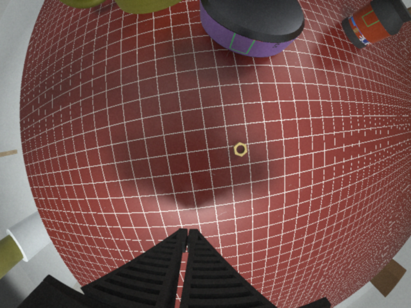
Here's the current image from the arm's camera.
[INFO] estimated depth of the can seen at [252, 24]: 3 inches
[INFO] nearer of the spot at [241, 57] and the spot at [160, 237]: the spot at [241, 57]
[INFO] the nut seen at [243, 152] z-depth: 5 inches
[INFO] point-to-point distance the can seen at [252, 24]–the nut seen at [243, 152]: 4 inches
